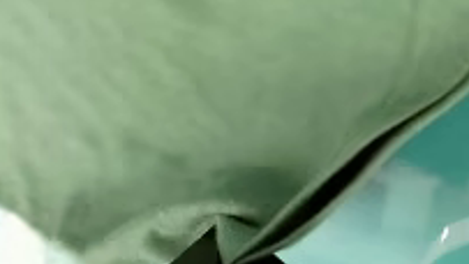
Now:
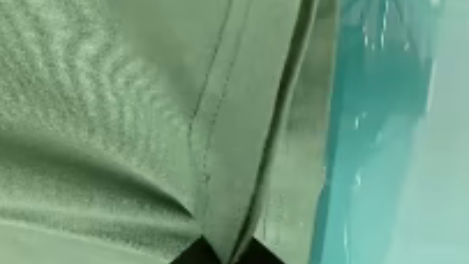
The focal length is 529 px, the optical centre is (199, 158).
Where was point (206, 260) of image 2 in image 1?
on the gripper
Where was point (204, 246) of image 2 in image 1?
on the gripper
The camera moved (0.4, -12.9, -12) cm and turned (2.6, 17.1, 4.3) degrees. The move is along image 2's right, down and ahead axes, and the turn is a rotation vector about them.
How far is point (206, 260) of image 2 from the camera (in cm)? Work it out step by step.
In image 1: it moves with the camera, so can't triangulate
Depth by eye ~ 13.6 cm
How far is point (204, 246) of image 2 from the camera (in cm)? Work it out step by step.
In image 1: it moves with the camera, so can't triangulate
Depth by eye ~ 14.6 cm
